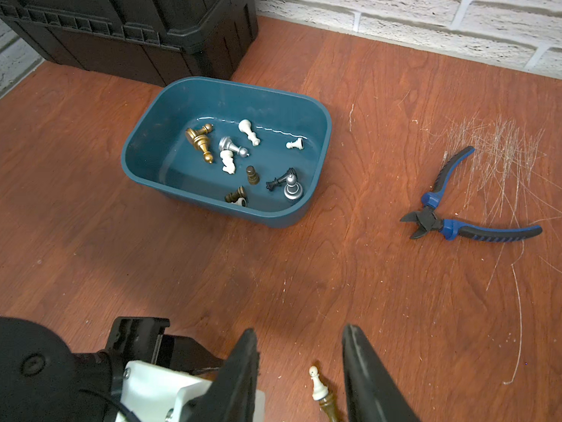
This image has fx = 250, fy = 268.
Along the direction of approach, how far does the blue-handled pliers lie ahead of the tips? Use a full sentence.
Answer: Counting only the direction the gripper points, the blue-handled pliers are ahead of the jaw tips by 0.184 m.
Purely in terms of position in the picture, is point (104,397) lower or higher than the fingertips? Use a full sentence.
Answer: In the picture, point (104,397) appears lower than the fingertips.
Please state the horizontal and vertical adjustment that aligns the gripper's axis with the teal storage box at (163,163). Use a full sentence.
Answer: It's 0.208 m left and 0.034 m down in the gripper's frame.
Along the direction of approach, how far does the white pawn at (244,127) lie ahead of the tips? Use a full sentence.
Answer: Counting only the direction the gripper points, the white pawn at (244,127) is ahead of the jaw tips by 0.316 m.
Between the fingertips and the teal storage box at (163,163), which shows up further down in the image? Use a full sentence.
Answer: In the image, the fingertips appear further down.
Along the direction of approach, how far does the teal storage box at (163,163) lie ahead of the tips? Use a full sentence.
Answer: Counting only the direction the gripper points, the teal storage box at (163,163) is ahead of the jaw tips by 0.288 m.
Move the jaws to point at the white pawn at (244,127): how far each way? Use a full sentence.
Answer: The planar move that aligns the end effector with the white pawn at (244,127) is 0.092 m left and 0.008 m up.
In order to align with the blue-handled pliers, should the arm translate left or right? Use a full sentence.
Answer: The lateral correction needed for the blue-handled pliers is to the right.
